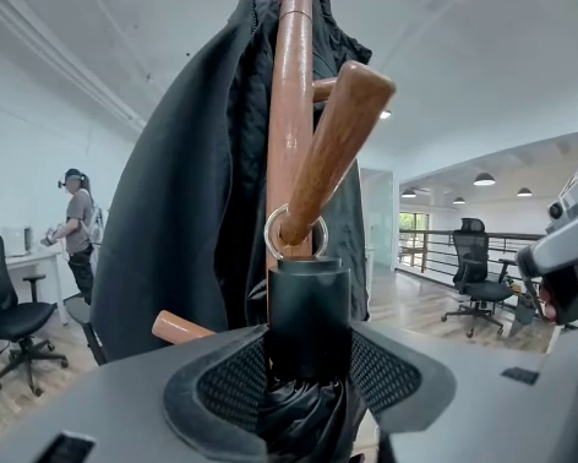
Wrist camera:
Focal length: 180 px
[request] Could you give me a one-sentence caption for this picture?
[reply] A gripper holds a dark object by a wooden coat stand in a bright office.
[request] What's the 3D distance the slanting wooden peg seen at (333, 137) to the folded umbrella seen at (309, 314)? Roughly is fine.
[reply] 3 inches
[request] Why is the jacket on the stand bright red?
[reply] It isn't red; it's black.
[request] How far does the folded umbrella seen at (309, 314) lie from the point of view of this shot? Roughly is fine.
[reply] 3 inches
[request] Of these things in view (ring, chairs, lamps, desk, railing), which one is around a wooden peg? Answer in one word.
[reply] Ring
